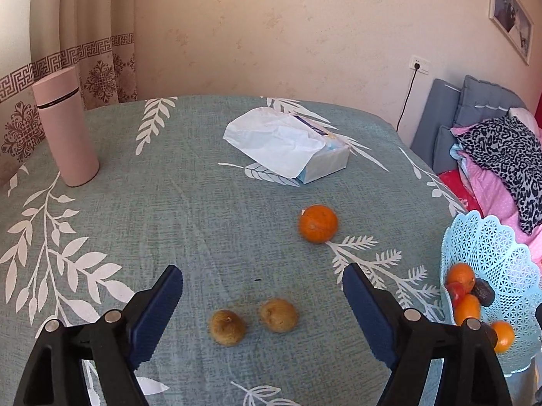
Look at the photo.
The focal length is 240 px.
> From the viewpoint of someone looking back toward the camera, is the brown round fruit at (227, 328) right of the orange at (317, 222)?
yes
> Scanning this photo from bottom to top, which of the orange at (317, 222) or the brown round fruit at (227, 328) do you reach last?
the orange
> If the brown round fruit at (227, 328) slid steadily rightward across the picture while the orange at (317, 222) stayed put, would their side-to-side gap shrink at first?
yes
